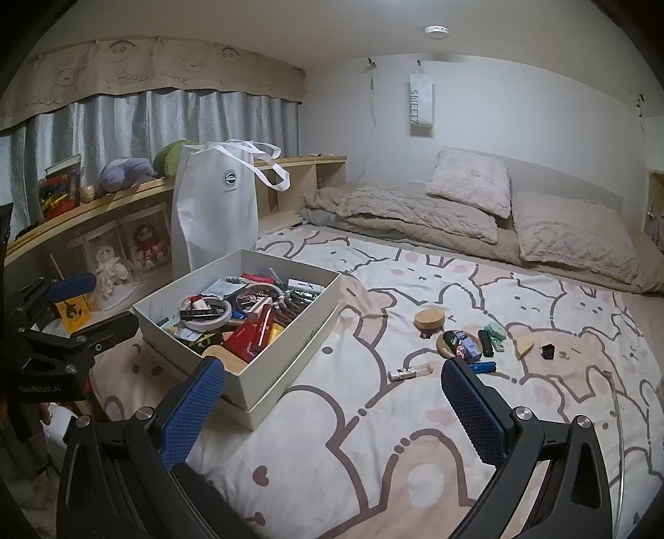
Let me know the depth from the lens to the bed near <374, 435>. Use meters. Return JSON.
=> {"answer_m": 0.297}
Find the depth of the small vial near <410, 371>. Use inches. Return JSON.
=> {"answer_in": 15.5}
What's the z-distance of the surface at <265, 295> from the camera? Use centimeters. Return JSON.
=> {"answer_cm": 47.0}
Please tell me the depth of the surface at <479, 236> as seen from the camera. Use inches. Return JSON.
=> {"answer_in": 33.5}
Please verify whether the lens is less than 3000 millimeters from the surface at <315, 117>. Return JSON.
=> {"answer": true}
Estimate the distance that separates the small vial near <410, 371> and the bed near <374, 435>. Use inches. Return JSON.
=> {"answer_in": 5.3}
